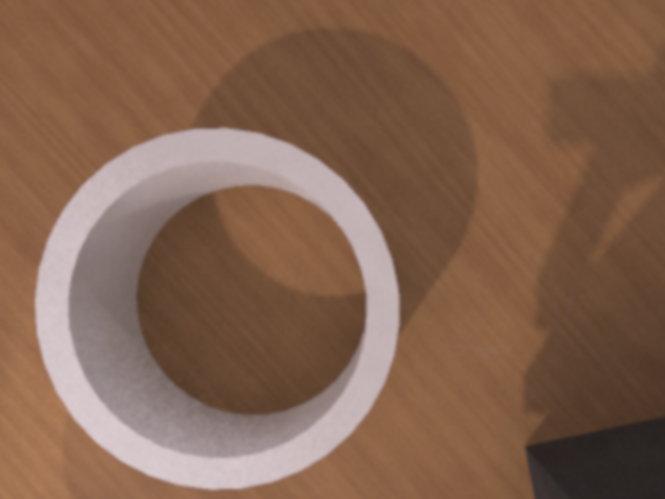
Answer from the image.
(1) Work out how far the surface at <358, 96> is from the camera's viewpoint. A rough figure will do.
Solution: 21 cm
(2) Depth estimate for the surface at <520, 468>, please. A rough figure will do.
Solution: 21 cm
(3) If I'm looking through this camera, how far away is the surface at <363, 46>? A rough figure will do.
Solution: 21 cm
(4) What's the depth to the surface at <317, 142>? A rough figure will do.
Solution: 21 cm
